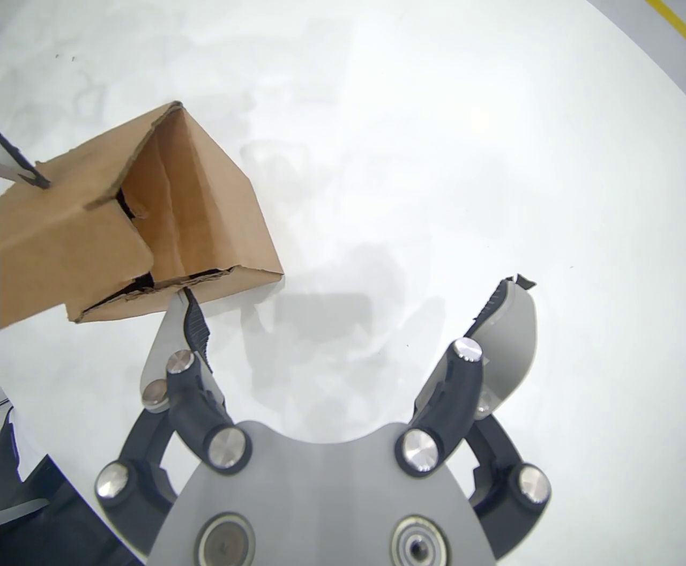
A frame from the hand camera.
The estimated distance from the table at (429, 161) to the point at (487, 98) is 6.9 centimetres.
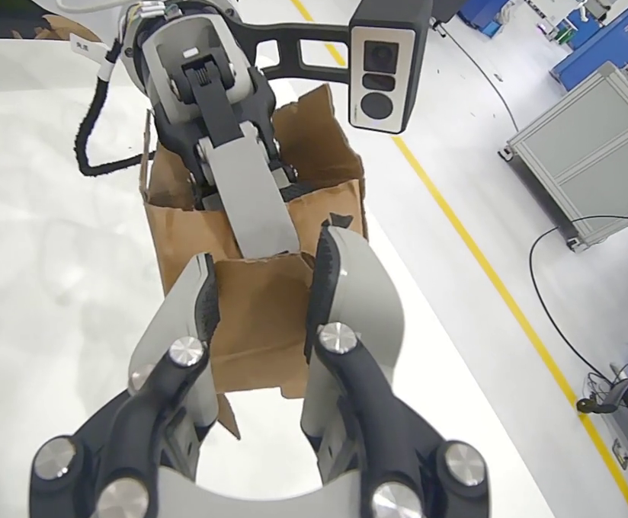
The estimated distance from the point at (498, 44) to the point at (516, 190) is 323.4 centimetres.
